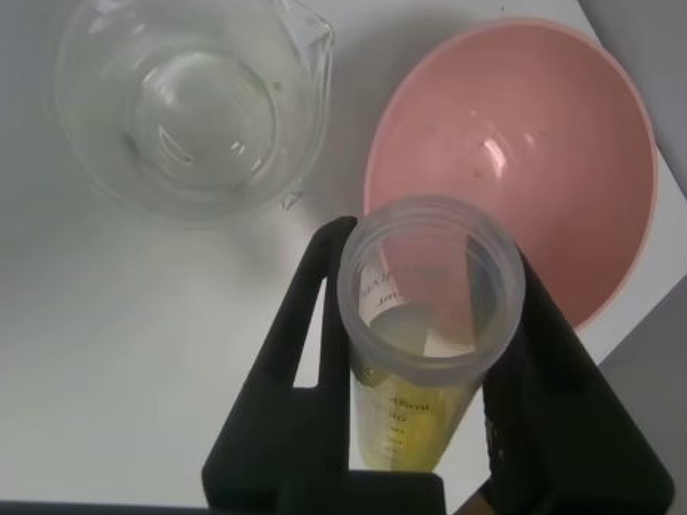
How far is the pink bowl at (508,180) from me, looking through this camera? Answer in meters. ~0.271 m.
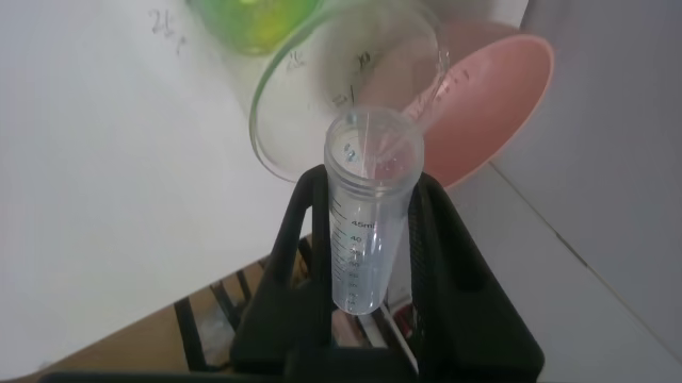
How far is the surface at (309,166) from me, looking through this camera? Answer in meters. ~0.318 m.
